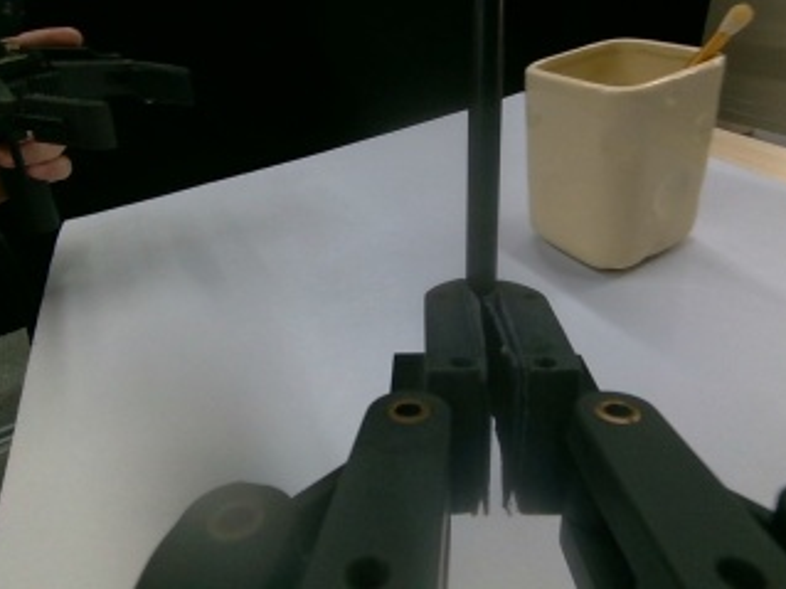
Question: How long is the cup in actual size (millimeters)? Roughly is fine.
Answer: I'd guess 137mm.

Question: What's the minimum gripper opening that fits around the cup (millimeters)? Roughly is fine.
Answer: Approximately 97mm.

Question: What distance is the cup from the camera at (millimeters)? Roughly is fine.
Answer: Maybe 252mm.

